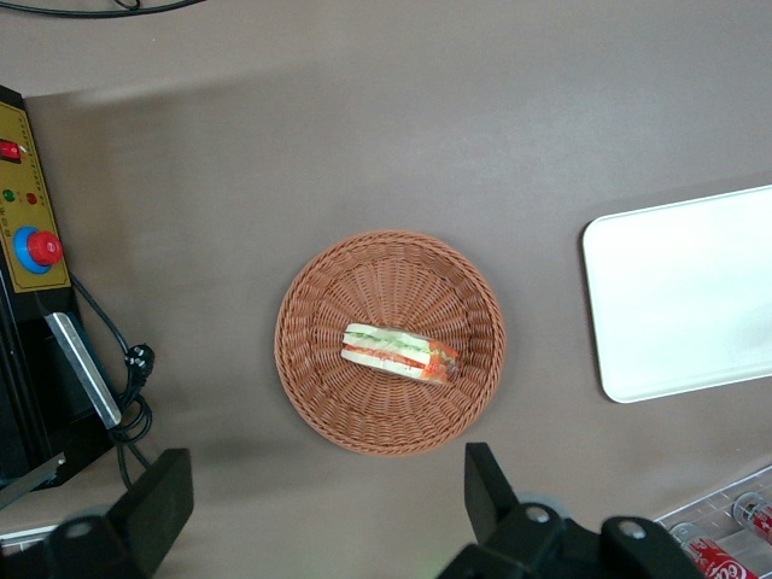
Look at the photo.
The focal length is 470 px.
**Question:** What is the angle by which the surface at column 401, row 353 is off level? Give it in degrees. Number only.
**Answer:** 46

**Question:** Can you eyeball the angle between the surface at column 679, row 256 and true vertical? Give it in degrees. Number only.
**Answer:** 90

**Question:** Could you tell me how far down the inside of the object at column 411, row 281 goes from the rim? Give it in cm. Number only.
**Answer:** 4.5

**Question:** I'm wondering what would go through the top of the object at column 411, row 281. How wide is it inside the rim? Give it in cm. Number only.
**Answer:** 27.2

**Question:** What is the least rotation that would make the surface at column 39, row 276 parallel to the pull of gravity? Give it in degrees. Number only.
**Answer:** 1

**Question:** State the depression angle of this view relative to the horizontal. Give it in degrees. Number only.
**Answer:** 85

